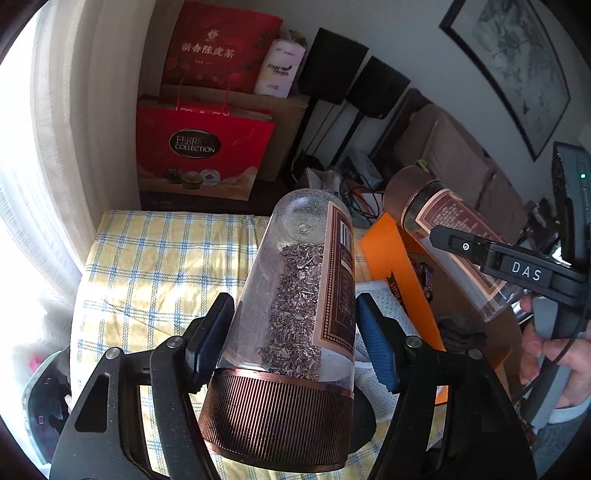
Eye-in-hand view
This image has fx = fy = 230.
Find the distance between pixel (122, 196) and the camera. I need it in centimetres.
~33.5 centimetres.
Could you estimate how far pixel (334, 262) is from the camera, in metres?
~0.107 metres.
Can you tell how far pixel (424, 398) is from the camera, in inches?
~1.8 inches.
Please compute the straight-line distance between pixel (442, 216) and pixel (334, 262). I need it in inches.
~4.7 inches.
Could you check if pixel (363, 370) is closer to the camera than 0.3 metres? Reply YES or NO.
YES.
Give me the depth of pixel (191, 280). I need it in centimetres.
~23.7 centimetres.
